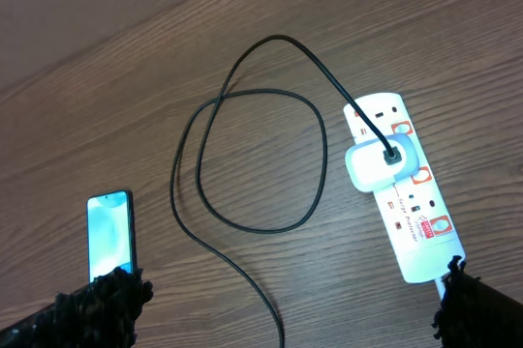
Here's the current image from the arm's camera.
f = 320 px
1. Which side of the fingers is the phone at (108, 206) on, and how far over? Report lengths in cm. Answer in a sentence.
Seen from the wrist camera, the phone at (108, 206) is offset from the fingertips by 26.9 centimetres to the left.
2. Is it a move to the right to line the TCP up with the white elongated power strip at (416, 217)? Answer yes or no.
yes
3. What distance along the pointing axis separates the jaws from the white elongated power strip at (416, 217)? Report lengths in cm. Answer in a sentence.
The along-axis distance from the fingertips to the white elongated power strip at (416, 217) works out to 20.2 centimetres.
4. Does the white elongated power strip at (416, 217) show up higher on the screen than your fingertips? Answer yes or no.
Yes.
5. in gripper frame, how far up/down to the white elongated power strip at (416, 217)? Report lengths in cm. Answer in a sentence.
The up/down offset of the white elongated power strip at (416, 217) from the tool axis, in the gripper frame, is 10.5 centimetres down.
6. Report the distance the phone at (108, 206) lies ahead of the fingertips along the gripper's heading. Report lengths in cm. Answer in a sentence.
Looking down the gripper's axis, the fingertips are behind the phone at (108, 206) by 31.4 centimetres.
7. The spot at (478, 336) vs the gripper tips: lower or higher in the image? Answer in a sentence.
In the image, the spot at (478, 336) appears lower than the gripper tips.
